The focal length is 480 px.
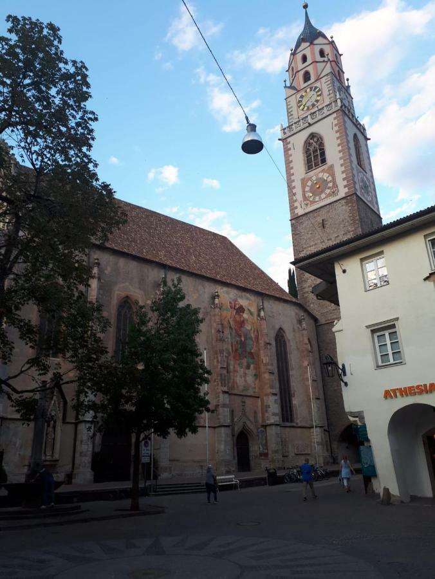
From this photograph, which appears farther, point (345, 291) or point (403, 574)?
point (345, 291)

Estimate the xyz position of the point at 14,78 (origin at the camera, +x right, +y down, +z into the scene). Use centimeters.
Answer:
(-465, -483, 1090)

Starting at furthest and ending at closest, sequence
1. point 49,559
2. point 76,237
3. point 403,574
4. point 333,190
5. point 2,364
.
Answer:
point 333,190
point 2,364
point 76,237
point 49,559
point 403,574

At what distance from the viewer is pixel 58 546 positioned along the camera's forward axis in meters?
8.48

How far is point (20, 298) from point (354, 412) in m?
9.78

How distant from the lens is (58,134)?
11.4 m

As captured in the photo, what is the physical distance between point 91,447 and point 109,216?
12903 millimetres

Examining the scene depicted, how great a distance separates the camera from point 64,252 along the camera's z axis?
1124 centimetres

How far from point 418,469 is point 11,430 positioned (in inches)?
601

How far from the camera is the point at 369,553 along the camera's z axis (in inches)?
276

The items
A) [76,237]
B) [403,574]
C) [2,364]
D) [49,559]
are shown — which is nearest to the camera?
[403,574]

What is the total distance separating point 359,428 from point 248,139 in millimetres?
8951

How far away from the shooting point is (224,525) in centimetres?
1059

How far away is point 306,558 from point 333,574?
3.37ft

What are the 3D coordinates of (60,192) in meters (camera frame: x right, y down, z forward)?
(-3.60, -2.23, 10.88)

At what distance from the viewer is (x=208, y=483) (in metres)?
15.8

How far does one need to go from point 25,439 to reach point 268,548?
1494 cm

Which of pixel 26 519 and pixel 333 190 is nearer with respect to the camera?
pixel 26 519

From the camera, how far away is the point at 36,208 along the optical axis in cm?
1078

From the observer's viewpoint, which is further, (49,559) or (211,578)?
(49,559)

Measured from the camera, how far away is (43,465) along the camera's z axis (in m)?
19.3

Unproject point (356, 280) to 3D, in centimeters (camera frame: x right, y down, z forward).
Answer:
(439, -28, 1507)

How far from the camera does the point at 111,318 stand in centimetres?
2444
